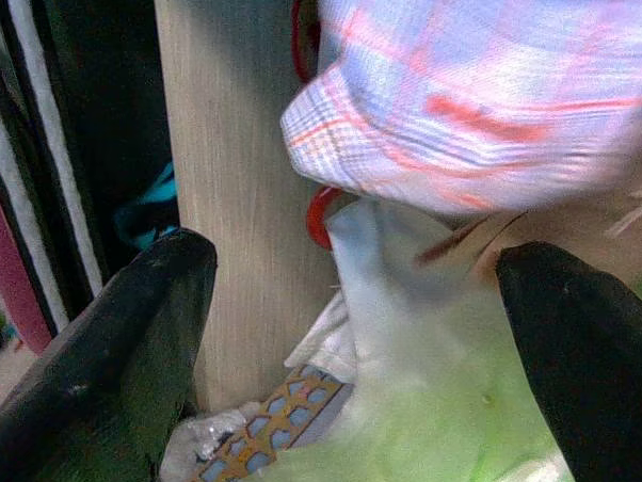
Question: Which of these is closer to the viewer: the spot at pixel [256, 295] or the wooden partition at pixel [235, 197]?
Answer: The wooden partition at pixel [235, 197].

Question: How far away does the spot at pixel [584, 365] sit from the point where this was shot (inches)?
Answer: 2.8 in.

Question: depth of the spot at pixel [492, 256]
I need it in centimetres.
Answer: 12.1 cm.

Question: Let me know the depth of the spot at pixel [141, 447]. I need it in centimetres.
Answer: 6.7 cm.

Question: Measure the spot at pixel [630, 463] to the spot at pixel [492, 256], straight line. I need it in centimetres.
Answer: 6.4 cm.

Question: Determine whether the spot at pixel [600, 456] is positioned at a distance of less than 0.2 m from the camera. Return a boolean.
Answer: True

